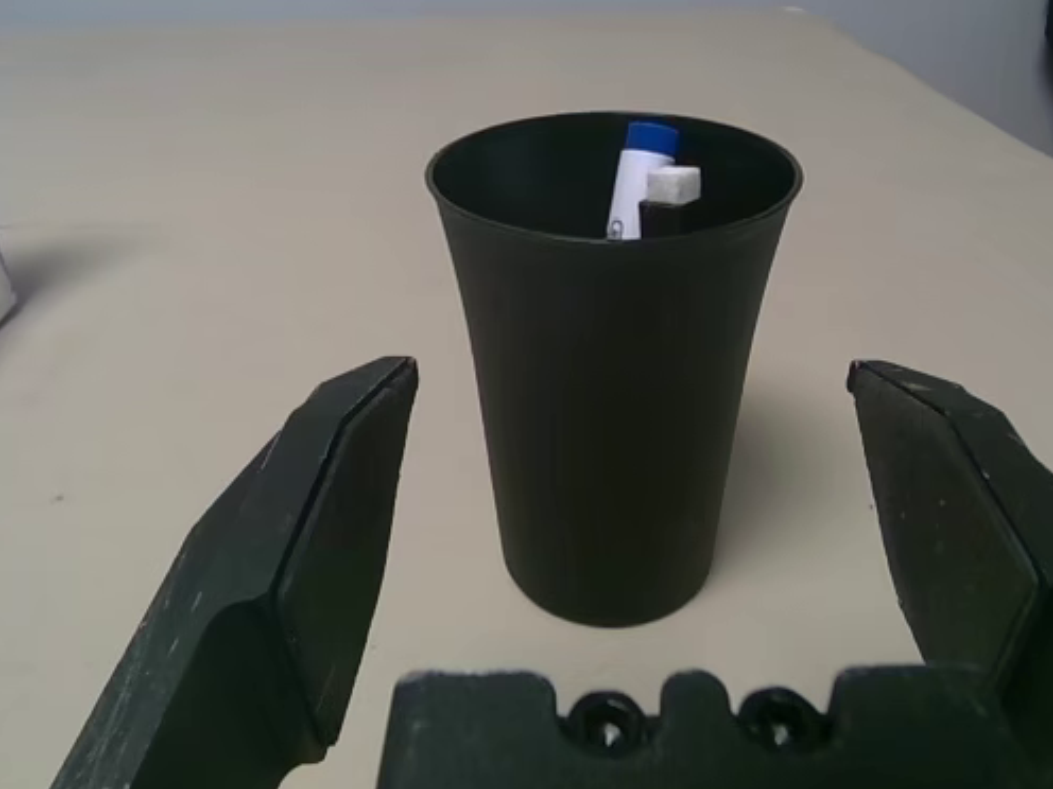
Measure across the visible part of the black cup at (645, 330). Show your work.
True size ≈ 13.3 cm
Edge pixels: (601, 112), (699, 590)
Size in the image = √((699 - 601)² + (590 - 112)²) = 488 px
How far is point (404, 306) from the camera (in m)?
0.37
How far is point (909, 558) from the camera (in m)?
0.10
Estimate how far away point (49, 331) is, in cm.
36.2
